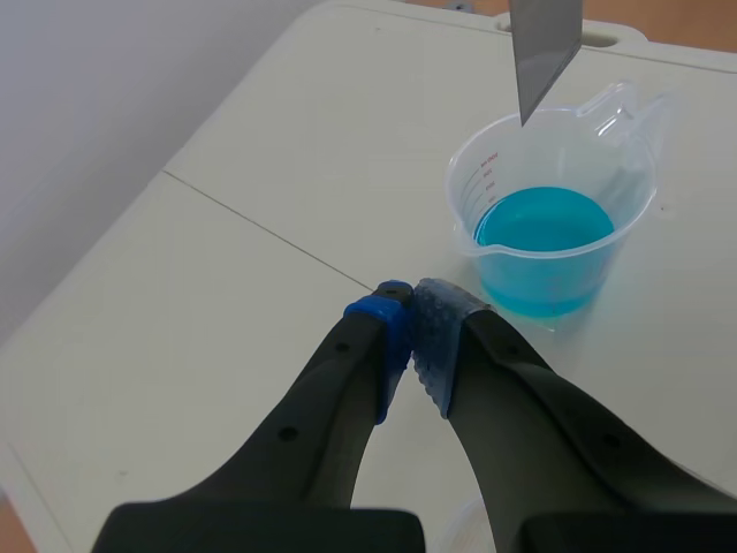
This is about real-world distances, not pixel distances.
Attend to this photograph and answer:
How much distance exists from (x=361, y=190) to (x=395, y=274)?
0.08 metres

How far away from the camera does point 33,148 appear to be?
18.56 inches

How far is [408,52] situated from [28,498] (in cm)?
47.1

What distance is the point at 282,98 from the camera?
43.9cm

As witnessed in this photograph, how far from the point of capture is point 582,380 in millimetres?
247

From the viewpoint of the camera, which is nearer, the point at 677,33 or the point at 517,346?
the point at 517,346

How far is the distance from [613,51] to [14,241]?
608 mm

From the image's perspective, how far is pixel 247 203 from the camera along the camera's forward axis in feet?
1.28

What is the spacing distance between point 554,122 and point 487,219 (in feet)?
0.22

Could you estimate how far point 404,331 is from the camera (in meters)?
0.11

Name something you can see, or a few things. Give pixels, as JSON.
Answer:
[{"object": "blue beaker", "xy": [546, 249]}]

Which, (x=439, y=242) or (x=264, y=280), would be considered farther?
(x=264, y=280)

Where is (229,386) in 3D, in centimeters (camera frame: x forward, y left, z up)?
(31.6, 10.0, -7.1)

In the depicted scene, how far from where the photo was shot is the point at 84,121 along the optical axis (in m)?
0.50

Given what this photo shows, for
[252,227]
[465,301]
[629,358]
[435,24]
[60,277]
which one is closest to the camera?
[465,301]

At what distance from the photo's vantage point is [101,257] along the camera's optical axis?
418 mm

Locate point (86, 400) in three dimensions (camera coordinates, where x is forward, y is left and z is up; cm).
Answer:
(34.9, 22.2, -9.0)

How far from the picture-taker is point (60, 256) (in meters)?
0.53
